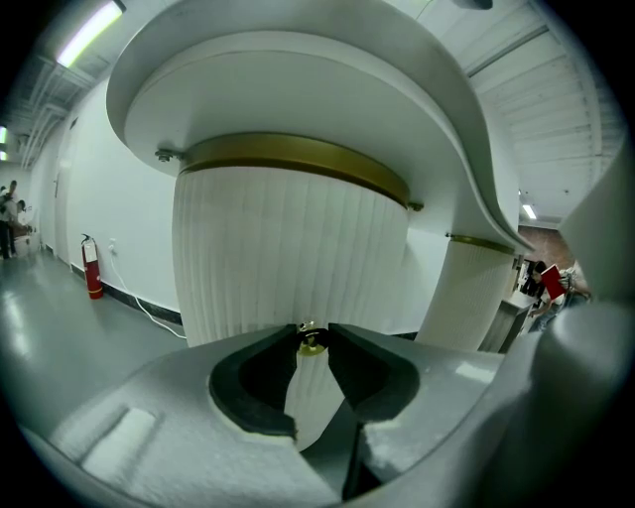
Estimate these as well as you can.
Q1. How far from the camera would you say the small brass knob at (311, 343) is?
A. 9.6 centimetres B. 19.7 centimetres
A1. A

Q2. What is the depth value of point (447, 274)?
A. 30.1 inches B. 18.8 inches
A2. B

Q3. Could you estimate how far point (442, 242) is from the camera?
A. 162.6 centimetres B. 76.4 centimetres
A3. B

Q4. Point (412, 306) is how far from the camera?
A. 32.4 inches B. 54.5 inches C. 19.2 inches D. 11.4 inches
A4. A

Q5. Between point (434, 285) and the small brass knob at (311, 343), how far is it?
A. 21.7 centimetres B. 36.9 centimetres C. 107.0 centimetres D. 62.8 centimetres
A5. C

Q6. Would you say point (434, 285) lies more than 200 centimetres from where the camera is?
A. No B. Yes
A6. A

